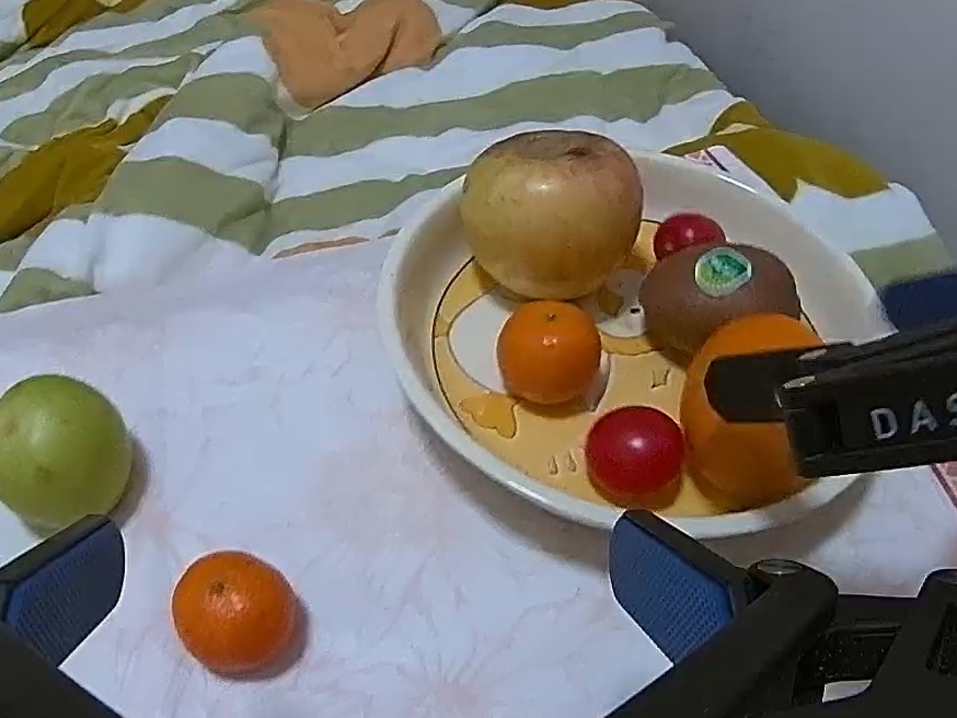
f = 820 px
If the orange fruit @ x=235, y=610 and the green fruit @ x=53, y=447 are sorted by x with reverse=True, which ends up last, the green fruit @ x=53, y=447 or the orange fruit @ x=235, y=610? the green fruit
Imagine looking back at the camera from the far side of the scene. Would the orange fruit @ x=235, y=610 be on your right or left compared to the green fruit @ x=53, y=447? left
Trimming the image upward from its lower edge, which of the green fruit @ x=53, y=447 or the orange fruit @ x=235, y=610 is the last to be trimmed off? the green fruit
